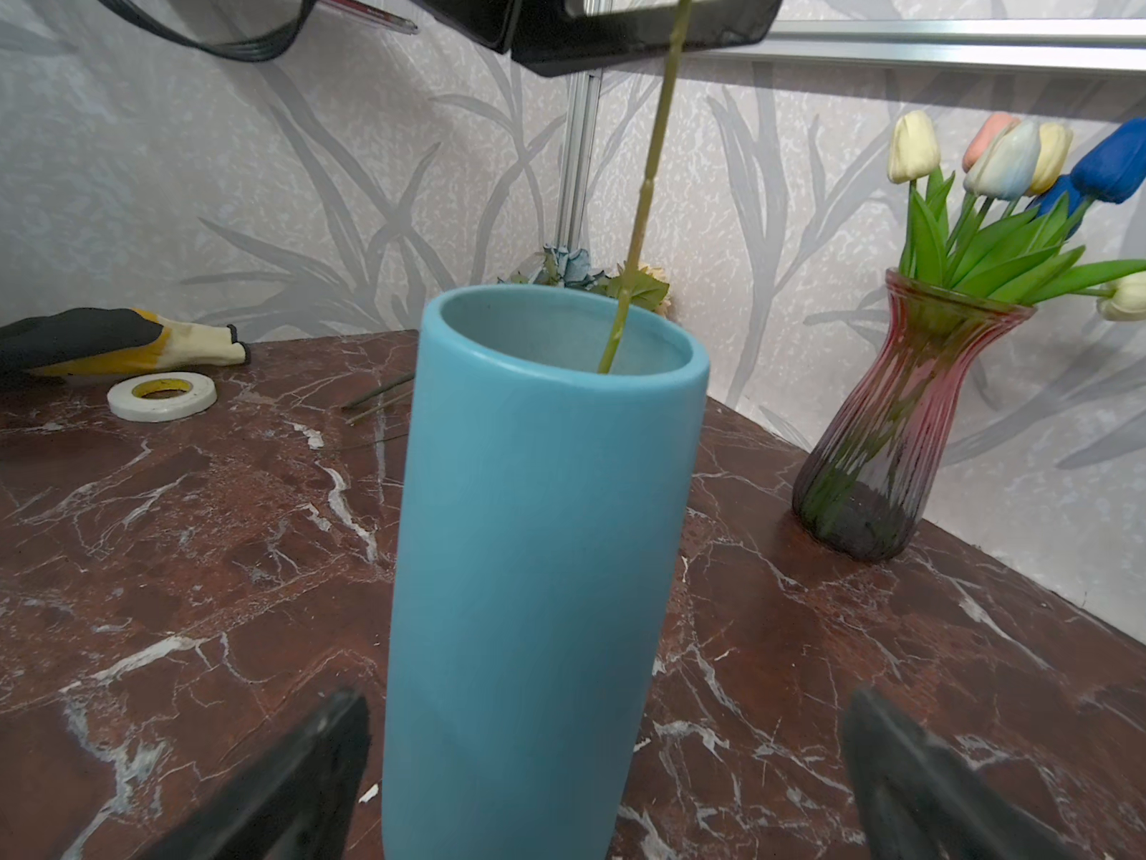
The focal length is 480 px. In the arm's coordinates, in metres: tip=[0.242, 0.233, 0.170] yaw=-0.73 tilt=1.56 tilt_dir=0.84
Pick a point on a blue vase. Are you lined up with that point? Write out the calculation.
Blue vase: pixel (553, 452)
Spot straight below the gripper: below the image
Error right in the image ≈ -0.015 m
Error up in the image ≈ 0.023 m
Image right, in the arm's axes = (cos(yaw), sin(yaw)) = (cos(-0.73), sin(-0.73)) = (0.745, -0.667)
Image up, in the arm's axes = (-sin(yaw), cos(yaw)) = (0.667, 0.745)
Move = error right × image right + error up × image up = -0.015 × (0.745, -0.667) + 0.023 × (0.667, 0.745) = (0.004, 0.027) m
Goal = tip + move = (0.242, 0.233) + (0.004, 0.027) = (0.246, 0.260) m
Length of the move = √(0.004² + 0.027²) = 0.027 m
Lined up (within 0.02 m)? 0.027 ≥ 0.02, so no
